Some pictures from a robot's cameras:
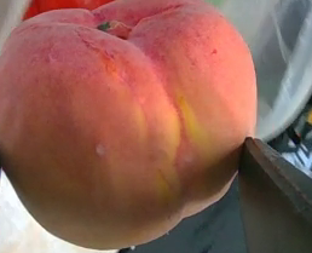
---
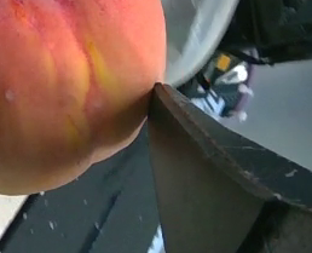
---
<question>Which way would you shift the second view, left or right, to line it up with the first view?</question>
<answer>right</answer>
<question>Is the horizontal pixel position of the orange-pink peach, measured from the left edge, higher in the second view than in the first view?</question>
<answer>no</answer>
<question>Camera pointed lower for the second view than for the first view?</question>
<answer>yes</answer>
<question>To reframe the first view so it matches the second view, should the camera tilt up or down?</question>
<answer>down</answer>
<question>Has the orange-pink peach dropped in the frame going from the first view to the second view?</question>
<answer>no</answer>
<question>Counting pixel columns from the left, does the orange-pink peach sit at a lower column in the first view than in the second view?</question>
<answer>no</answer>
